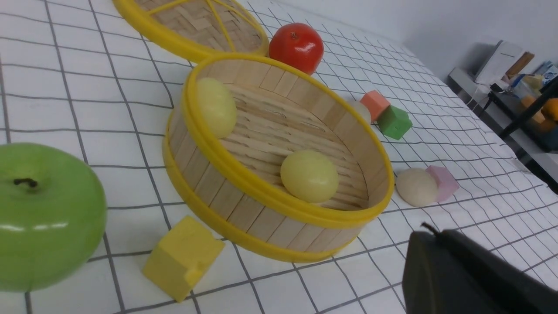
Operator: Would the basket seen at column 295, row 117 make it through a 70 millimeters-wide passage?
Robot: Nope.
Operator: Identify the one closer to the camera: the green apple or the basket seen at column 295, row 117.
Robot: The green apple.
Operator: Find the distance between the green apple seen at column 53, row 203 and the basket seen at column 295, row 117.
Robot: 298 millimeters.
